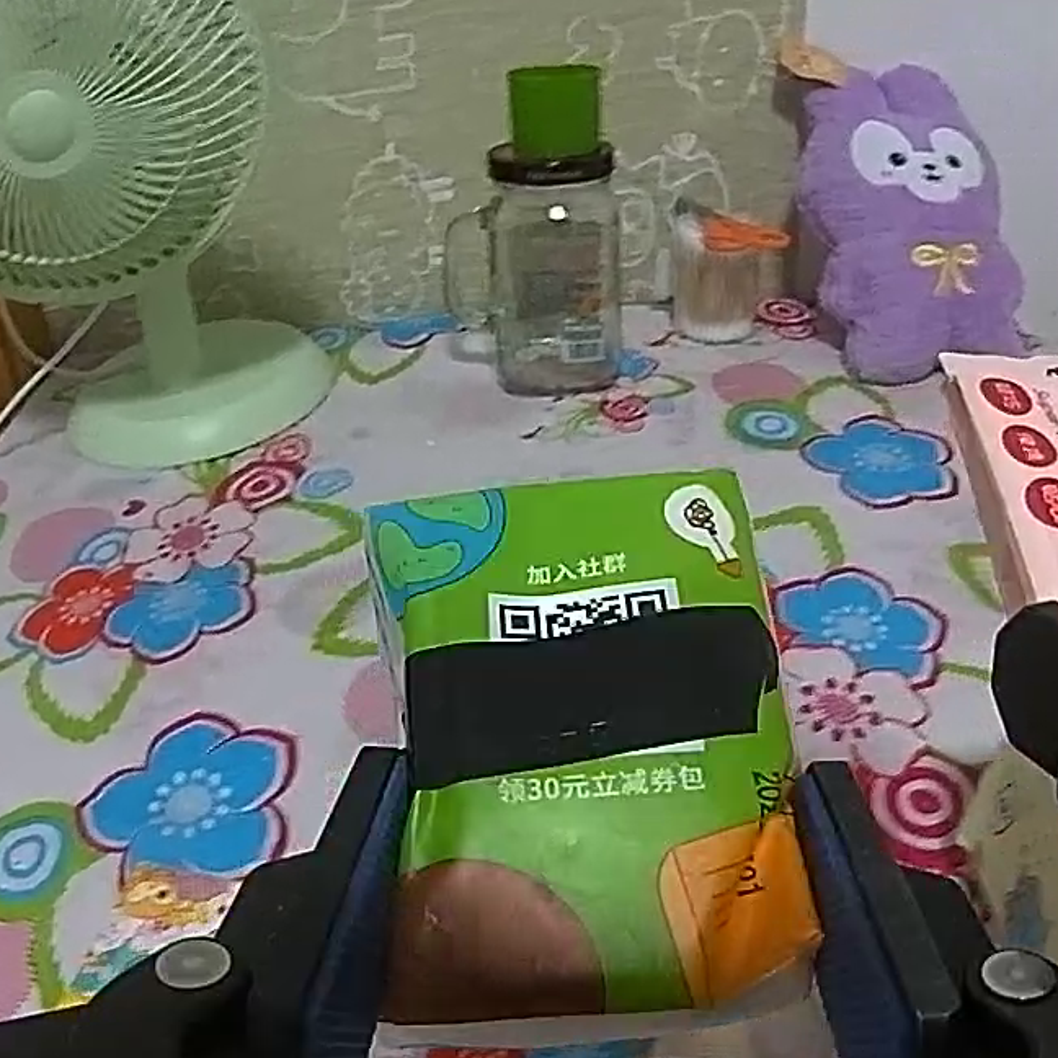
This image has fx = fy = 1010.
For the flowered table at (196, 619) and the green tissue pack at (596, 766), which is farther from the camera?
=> The flowered table
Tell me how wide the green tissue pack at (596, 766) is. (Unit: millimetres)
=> 43 millimetres
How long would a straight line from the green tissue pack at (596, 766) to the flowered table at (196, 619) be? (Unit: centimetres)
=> 35.4 centimetres
